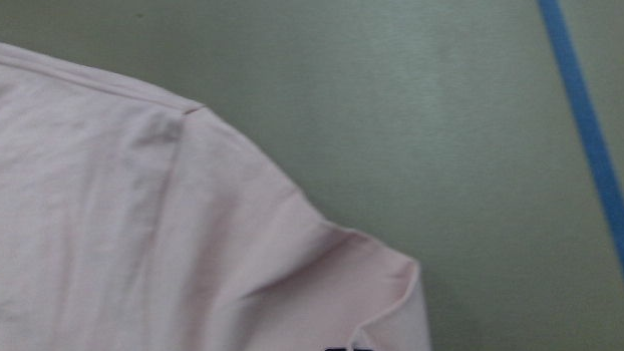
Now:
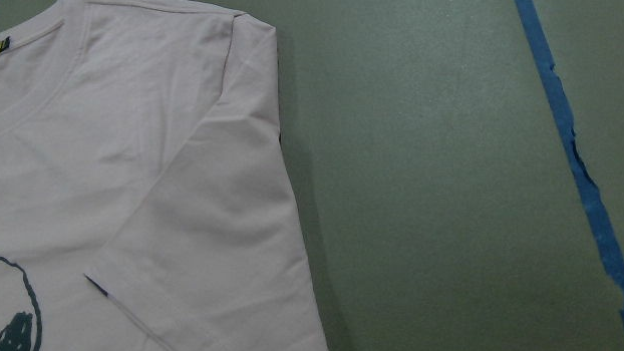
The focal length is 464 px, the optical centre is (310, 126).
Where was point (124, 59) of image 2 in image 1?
[23, 153]
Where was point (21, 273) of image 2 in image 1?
out of view
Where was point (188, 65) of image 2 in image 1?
[113, 176]
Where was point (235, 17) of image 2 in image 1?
[186, 114]
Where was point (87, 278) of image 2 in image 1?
out of view
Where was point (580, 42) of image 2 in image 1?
out of view
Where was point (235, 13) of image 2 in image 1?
[187, 107]
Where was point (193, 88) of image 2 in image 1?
[116, 214]
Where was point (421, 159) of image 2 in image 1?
out of view
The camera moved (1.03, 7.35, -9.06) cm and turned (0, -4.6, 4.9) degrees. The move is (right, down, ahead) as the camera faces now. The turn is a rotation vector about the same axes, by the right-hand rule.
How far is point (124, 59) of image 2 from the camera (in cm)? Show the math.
Same point in image 1: (23, 153)
Lens distortion: small
Without the rotation = (23, 153) rotated by (0, 4.6, -4.9) degrees = (75, 174)
Shift in y = 174 - 59 = 115 px
Pixels from centre = 174 - 126 = 48 px
Depth = (focal length * move down - pixels from centre * move ahead) / shift = (464 * 7.35 - 48 * (-9.06)) / 115 = (3410.4 - (-434.88)) / 115 = 3845.28 / 115 = 33.4 cm
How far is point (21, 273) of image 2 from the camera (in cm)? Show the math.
Same point in image 1: out of view, so can't triangulate
Depth by eye ≈ 29.2 cm
